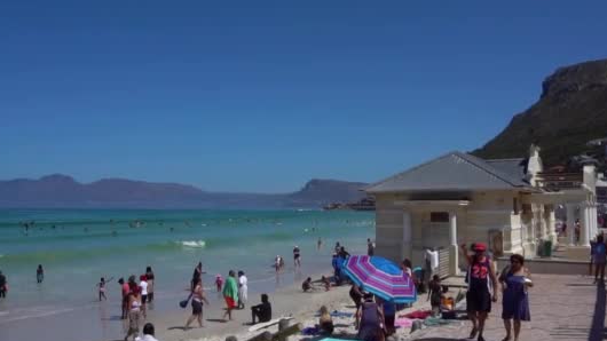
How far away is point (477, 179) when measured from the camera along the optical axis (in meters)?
22.3

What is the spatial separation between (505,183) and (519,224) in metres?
2.28

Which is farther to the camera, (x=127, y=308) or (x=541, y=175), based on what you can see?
(x=541, y=175)

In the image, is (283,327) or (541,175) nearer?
(283,327)

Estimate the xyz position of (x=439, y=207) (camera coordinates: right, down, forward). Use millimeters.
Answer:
(4653, 1278, 21958)

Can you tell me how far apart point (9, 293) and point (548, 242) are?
21.3 meters

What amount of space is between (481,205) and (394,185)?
10.4 ft

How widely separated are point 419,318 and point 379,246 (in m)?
9.62

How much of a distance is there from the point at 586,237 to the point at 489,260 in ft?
70.4

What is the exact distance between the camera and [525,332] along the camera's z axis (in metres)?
10.7

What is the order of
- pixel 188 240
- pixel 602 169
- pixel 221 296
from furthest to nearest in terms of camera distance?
pixel 602 169, pixel 188 240, pixel 221 296

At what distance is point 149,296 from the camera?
65.9ft

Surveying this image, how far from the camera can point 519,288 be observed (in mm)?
9232

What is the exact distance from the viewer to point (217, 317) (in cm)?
1852

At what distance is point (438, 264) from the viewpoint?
19904 mm

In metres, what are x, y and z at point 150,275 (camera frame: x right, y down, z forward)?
(-4.89, 3.35, 20.28)

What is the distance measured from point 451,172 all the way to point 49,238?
53.1 meters

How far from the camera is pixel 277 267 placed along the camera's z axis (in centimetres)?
3231

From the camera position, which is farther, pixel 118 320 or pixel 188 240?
pixel 188 240

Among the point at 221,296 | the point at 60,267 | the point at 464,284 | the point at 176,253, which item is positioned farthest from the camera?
the point at 176,253

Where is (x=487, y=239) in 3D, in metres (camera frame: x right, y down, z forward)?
(6.33, 2.39, 22.05)

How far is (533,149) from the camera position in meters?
27.2

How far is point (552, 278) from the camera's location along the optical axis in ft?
60.7
